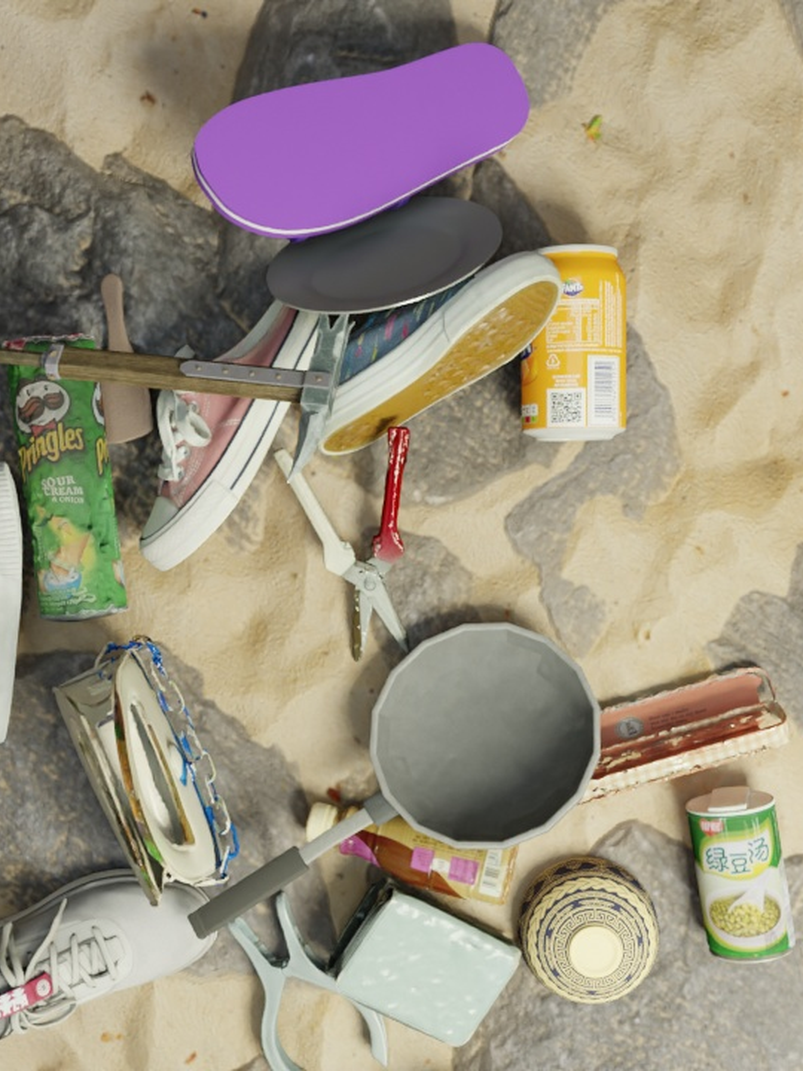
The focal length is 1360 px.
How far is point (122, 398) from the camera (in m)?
1.085
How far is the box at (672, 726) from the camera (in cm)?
106.3
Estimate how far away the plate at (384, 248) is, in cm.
101.6
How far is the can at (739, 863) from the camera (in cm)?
105.7
